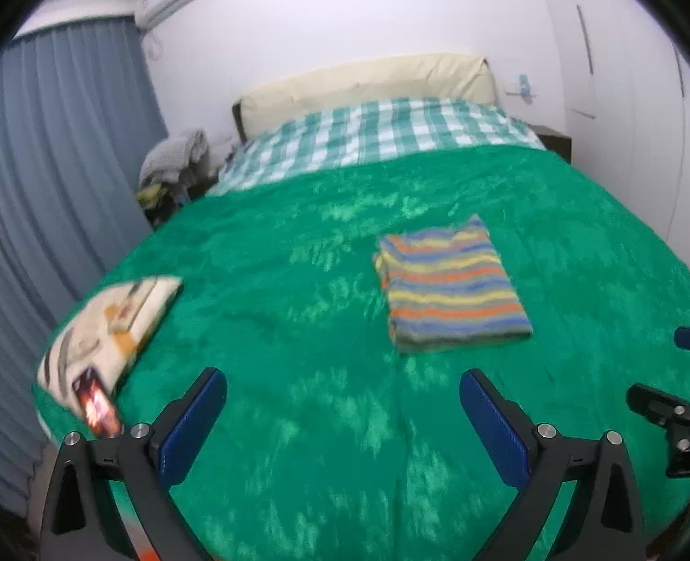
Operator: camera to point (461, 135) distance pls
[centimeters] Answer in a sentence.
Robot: The distance from the camera to point (461, 135) is 114 cm.
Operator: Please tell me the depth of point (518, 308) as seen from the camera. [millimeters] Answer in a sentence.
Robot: The range from the camera to point (518, 308) is 350 mm.
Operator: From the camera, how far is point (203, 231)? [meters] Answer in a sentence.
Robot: The range from the camera to point (203, 231) is 0.89 m.
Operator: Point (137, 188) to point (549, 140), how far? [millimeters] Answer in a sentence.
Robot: In the real scene, point (137, 188) and point (549, 140) are separated by 3045 mm, point to point.
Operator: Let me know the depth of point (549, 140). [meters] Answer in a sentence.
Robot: Measured from the camera, point (549, 140) is 1.23 m away.
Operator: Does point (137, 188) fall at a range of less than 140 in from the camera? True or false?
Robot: True
